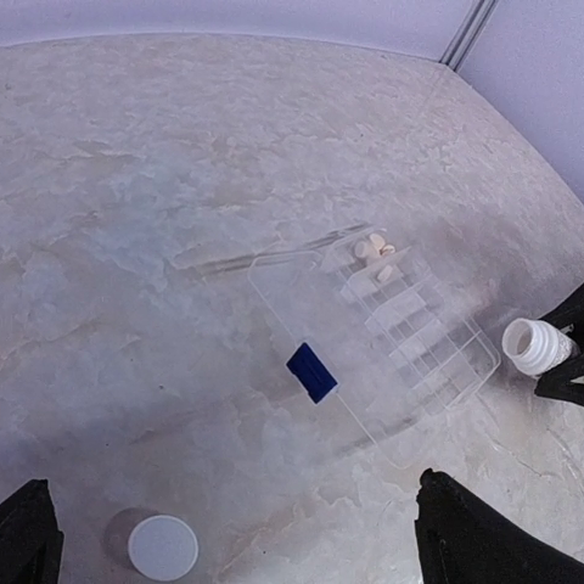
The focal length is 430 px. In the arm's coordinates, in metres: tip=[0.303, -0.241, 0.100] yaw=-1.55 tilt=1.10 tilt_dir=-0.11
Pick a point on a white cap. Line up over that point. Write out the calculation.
White cap: at (161, 544)
Where the gripper would land: (187, 529)
Offset right in the picture ≈ -0.011 m
Offset up in the picture ≈ -0.007 m
Picture right, in the arm's axes = (cos(yaw), sin(yaw)) = (cos(-1.55), sin(-1.55)) = (0.021, -1.000)
Picture up, in the arm's axes = (-sin(yaw), cos(yaw)) = (1.000, 0.021)
Move = offset right × picture right + offset up × picture up = -0.011 × (0.021, -1.000) + (-0.007) × (1.000, 0.021) = (-0.007, 0.011) m
New position = tip + move = (0.303, -0.241) + (-0.007, 0.011) = (0.296, -0.230) m
Length of the move = √((-0.007)² + 0.011²) = 0.013 m
Lined up before the move (within 0.02 m)? 0.013 < 0.02, so yes
